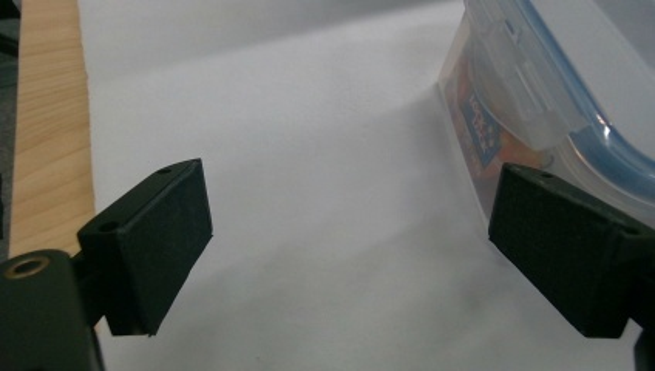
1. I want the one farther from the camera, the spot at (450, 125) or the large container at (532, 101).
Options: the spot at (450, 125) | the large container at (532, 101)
the spot at (450, 125)
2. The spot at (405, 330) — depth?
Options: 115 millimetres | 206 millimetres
115 millimetres
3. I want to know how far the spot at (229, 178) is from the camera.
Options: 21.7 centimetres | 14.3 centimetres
14.3 centimetres
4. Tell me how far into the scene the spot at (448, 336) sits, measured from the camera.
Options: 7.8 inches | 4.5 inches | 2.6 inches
4.5 inches
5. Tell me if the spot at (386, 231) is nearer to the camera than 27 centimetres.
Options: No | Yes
Yes
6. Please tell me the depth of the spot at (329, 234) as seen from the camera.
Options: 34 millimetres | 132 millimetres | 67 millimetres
132 millimetres
